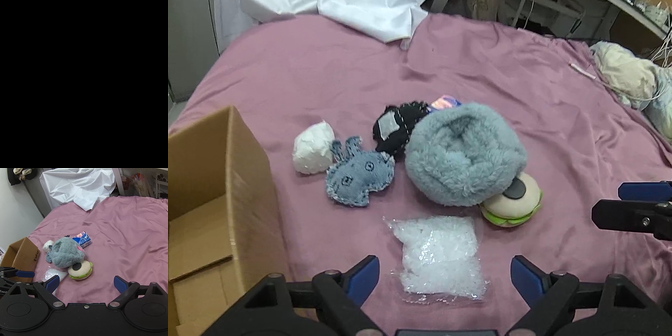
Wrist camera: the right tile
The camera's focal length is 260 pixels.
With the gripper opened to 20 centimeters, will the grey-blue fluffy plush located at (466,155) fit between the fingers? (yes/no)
yes
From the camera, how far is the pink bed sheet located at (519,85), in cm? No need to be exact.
36 centimeters
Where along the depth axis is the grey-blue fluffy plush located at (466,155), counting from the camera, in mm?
190 millimeters
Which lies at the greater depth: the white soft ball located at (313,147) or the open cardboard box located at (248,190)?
the white soft ball
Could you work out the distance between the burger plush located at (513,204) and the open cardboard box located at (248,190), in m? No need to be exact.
0.20 meters
